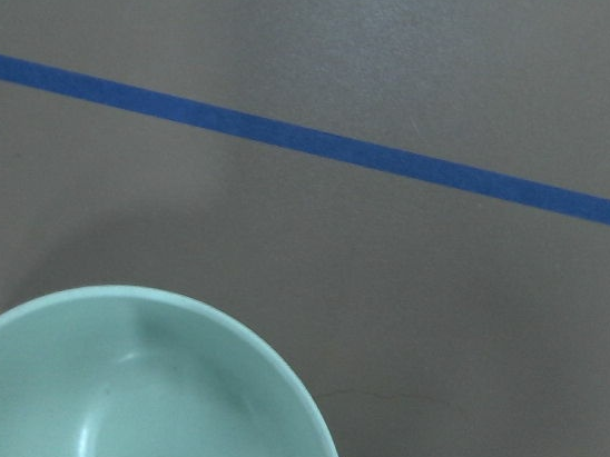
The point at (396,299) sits 20.5 centimeters from the camera.
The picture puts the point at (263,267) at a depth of 20.4 centimeters.
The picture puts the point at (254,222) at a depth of 20.5 centimeters.
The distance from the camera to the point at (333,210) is 20.6 centimeters.
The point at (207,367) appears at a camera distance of 18.9 centimeters.
